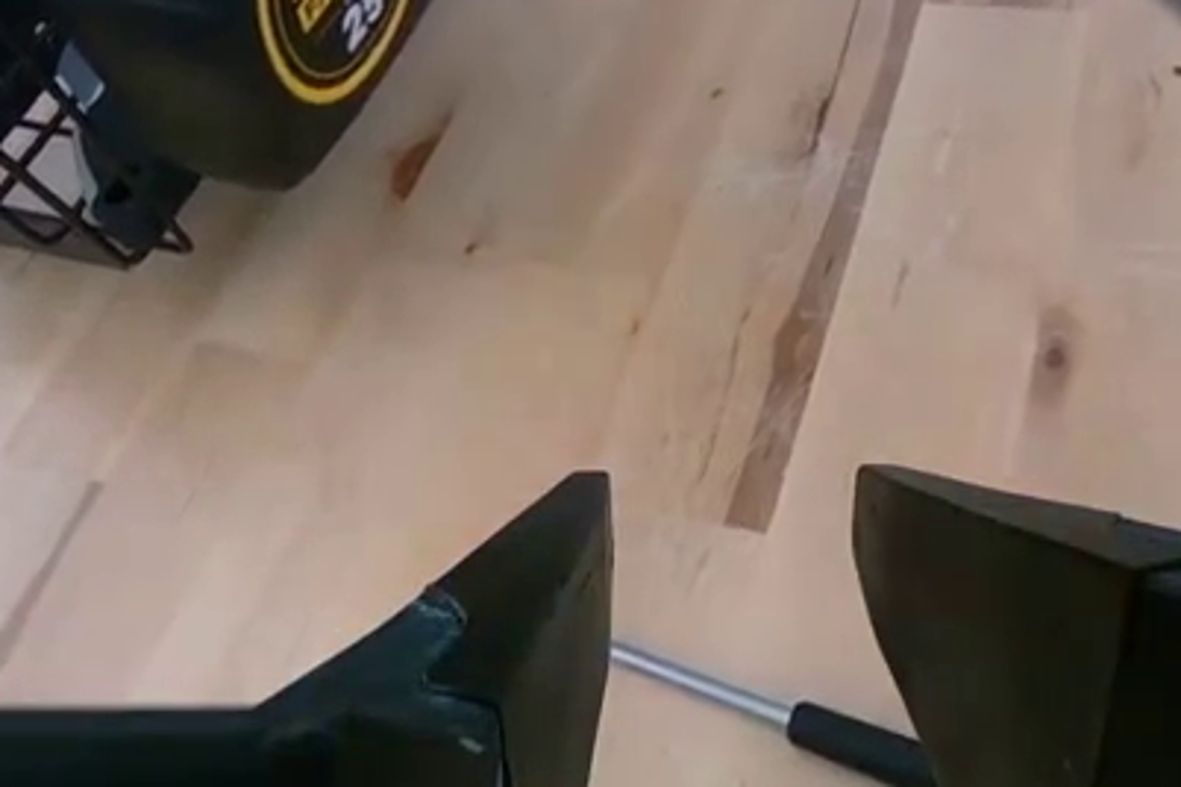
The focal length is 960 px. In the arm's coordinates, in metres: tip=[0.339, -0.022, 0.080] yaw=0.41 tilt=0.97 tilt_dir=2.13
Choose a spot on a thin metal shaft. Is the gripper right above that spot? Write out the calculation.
Thin metal shaft: at (759, 709)
Where the gripper would land: (802, 710)
Offset right in the picture: about -0.008 m
Offset up in the picture: about 0.001 m
Picture right, in the arm's axes = (cos(yaw), sin(yaw)) = (cos(0.41), sin(0.41)) = (0.917, 0.399)
Picture up, in the arm's axes = (-sin(yaw), cos(yaw)) = (-0.399, 0.917)
Move = offset right * picture right + offset up * picture up = -0.008 * (0.917, 0.399) + 0.001 * (-0.399, 0.917) = (-0.008, -0.002) m
New position = tip + move = (0.339, -0.022) + (-0.008, -0.002) = (0.331, -0.024) m
Length of the move = sqrt((-0.008)^2 + (-0.002)^2) = 0.008 m
Lined up (within 0.02 m)? 0.008 < 0.02, so yes
